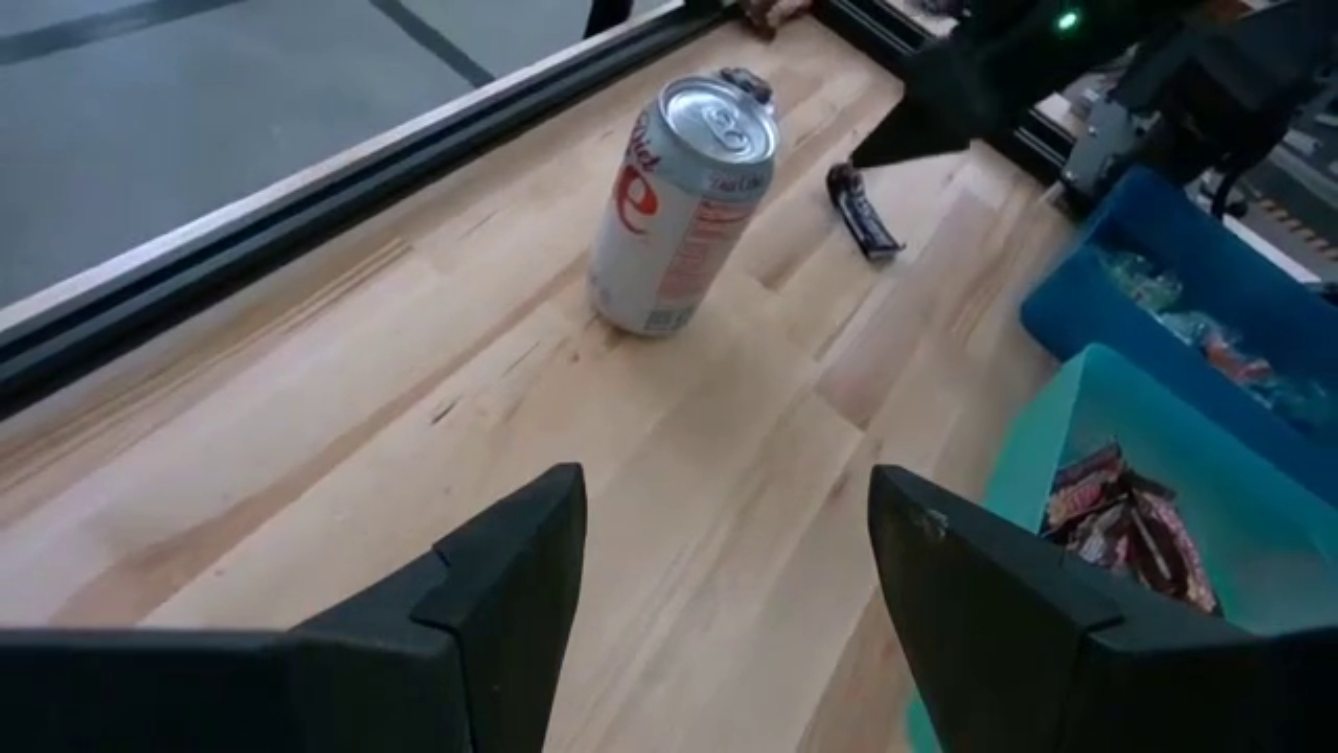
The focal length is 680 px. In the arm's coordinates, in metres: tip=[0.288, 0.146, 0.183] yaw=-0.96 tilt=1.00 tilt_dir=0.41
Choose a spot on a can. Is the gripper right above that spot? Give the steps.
Can: pixel (699, 157)
Spot straight below the gripper: (550, 712)
Error right in the picture ≈ 0.020 m
Error up in the picture ≈ 0.187 m
Picture right, in the arm's axes = (cos(yaw), sin(yaw)) = (cos(-0.96), sin(-0.96)) = (0.574, -0.819)
Picture up, in the arm's axes = (-sin(yaw), cos(yaw)) = (0.819, 0.574)
Move = error right × picture right + error up × picture up = 0.020 × (0.574, -0.819) + 0.187 × (0.819, 0.574) = (0.165, 0.091) m
New position = tip + move = (0.288, 0.146) + (0.165, 0.091) = (0.453, 0.237) m
Length of the move = √(0.165² + 0.091²) = 0.188 m
Lined up (within 0.02 m)? 0.188 ≥ 0.02, so no
